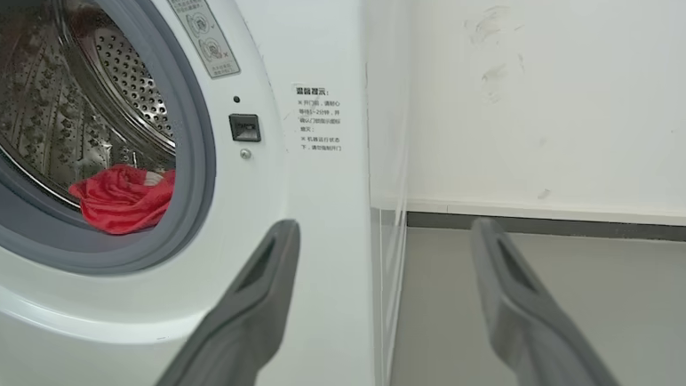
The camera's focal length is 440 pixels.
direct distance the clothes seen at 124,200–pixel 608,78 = 83.5 cm
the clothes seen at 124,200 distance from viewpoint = 53.3 cm
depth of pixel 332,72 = 29.5 cm
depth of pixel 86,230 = 51.9 cm
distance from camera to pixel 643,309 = 76.7 cm
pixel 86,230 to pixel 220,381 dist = 52.4 cm
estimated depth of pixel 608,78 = 79.8 cm
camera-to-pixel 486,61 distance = 83.3 cm
